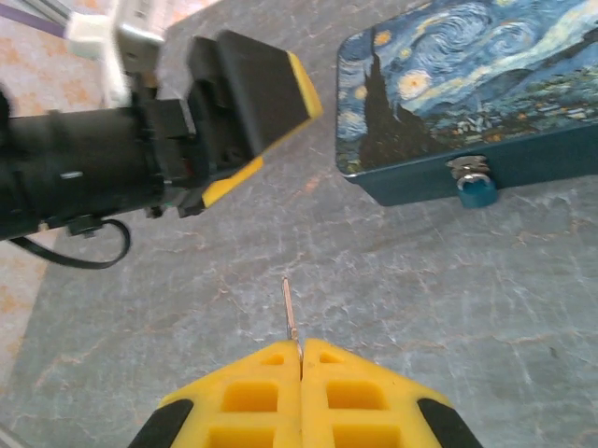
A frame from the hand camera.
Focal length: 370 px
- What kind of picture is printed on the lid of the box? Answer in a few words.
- A swirling, painted night sky
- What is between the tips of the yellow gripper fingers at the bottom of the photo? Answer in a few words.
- A thin, pointed metallic object
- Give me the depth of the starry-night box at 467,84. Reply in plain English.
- 9.1 inches from the camera.
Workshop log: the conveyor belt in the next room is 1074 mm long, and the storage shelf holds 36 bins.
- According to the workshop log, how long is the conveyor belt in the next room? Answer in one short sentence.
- The conveyor belt is 1074 mm long.
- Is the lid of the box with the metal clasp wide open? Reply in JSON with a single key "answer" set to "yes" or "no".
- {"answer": "no"}
